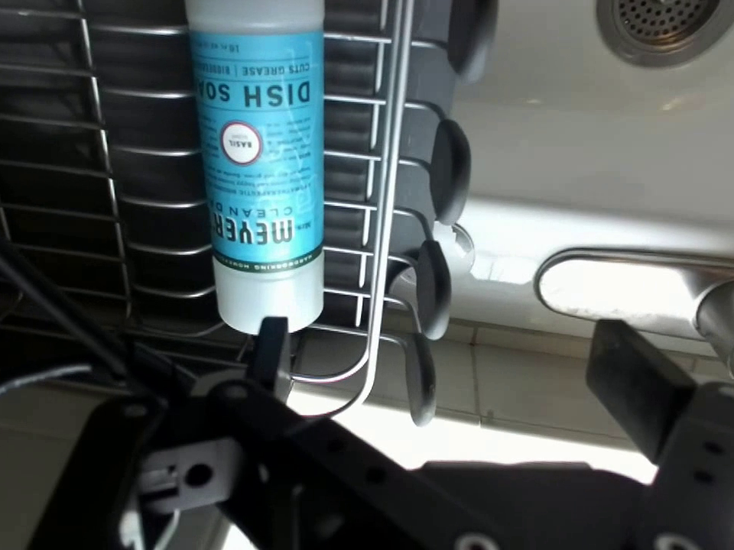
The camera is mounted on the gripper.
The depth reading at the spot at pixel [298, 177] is 27 centimetres.
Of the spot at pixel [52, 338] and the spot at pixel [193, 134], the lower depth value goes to the spot at pixel [193, 134].
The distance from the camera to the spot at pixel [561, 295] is 40 centimetres.
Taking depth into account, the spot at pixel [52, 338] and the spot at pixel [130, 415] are 32 centimetres apart.
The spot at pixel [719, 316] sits 37 centimetres from the camera.
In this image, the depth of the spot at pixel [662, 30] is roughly 33 centimetres.
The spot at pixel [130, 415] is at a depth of 10 centimetres.
